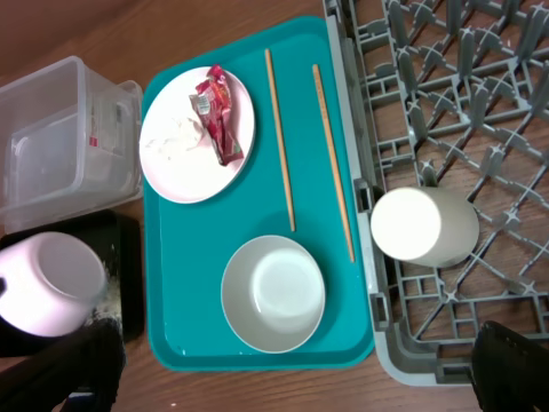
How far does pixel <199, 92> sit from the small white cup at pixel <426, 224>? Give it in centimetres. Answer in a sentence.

Measured point to point, the small white cup at pixel <426, 224> and pixel <199, 92> are 36.0 centimetres apart.

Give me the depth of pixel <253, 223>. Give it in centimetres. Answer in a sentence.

Looking through the camera, pixel <253, 223> is about 46.0 centimetres away.

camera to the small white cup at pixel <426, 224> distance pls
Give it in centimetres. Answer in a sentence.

The small white cup at pixel <426, 224> appears at a camera distance of 27.0 centimetres.

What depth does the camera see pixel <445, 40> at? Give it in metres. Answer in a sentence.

Measured from the camera, pixel <445, 40> is 0.374 metres away.

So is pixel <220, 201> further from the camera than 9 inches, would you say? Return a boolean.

true

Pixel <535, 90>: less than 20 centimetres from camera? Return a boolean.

false

